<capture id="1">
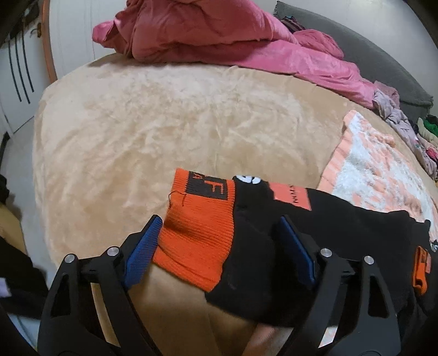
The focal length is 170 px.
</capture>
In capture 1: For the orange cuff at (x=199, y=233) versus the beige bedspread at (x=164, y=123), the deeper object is the beige bedspread.
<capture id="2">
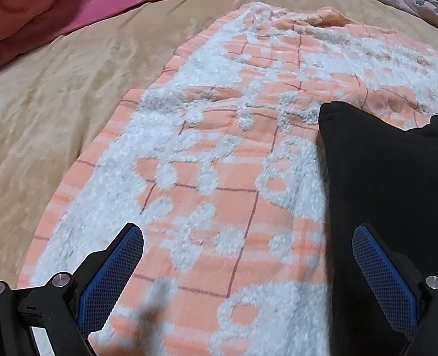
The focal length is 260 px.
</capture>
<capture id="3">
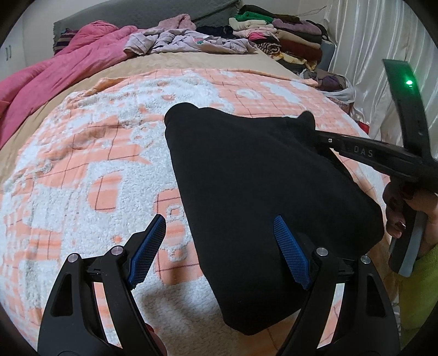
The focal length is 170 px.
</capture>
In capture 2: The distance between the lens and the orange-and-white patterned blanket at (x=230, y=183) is nineteen centimetres.
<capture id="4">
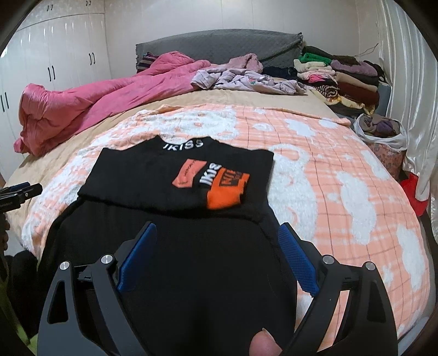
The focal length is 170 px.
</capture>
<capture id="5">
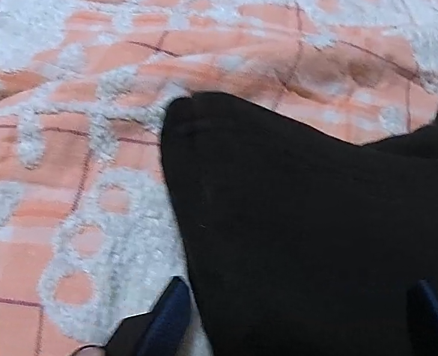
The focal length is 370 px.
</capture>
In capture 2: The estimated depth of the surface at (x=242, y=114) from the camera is twenty-two centimetres.
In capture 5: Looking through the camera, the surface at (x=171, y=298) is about eleven centimetres away.
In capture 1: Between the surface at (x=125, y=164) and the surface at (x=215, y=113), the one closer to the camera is the surface at (x=125, y=164).
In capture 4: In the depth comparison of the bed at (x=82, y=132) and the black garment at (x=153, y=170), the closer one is the black garment.
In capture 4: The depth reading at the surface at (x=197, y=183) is twenty-seven centimetres.
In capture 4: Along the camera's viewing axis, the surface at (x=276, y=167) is thirty-two centimetres out.
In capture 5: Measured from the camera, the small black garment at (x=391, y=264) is twelve centimetres away.
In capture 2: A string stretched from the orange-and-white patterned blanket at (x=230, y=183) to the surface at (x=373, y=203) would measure ten centimetres.
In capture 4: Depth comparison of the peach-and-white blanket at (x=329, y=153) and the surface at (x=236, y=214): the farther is the peach-and-white blanket at (x=329, y=153).
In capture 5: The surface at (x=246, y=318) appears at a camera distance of twelve centimetres.
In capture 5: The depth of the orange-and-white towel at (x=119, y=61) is seventeen centimetres.
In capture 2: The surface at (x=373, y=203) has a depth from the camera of fifteen centimetres.
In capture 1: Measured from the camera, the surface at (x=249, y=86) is thirty-three centimetres away.
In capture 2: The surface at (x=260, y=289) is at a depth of fourteen centimetres.
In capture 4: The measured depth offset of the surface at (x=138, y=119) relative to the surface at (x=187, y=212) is thirty-four centimetres.
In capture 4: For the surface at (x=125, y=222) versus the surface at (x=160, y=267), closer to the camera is the surface at (x=160, y=267).
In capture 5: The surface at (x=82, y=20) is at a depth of twenty-one centimetres.
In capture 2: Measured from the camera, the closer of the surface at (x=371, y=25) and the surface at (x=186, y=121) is the surface at (x=186, y=121).
